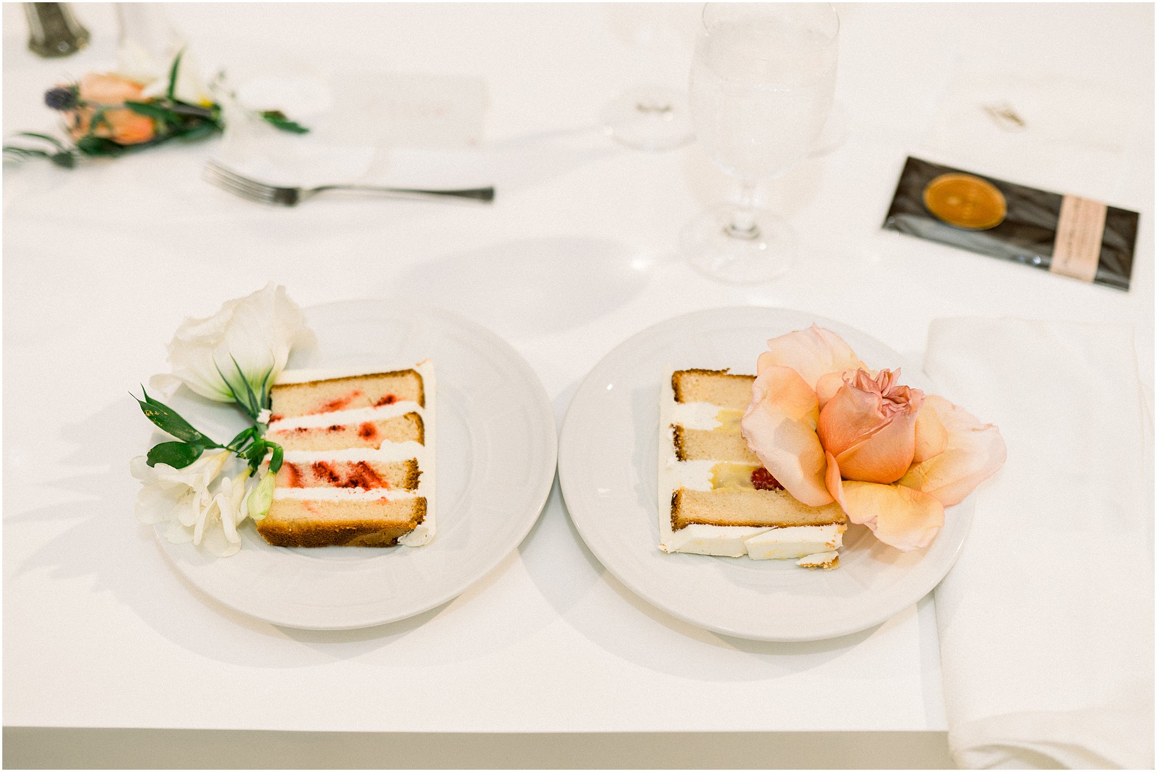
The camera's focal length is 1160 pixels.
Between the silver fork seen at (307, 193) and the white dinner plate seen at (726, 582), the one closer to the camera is the white dinner plate.
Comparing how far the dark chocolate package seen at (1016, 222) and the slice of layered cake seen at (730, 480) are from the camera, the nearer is the slice of layered cake.
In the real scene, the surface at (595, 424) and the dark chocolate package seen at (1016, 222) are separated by 0.322m, point to point.
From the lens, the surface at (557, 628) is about 0.570m away.
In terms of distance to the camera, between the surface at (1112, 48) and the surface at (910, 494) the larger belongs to the surface at (1112, 48).
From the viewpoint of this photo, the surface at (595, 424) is 0.605m away.
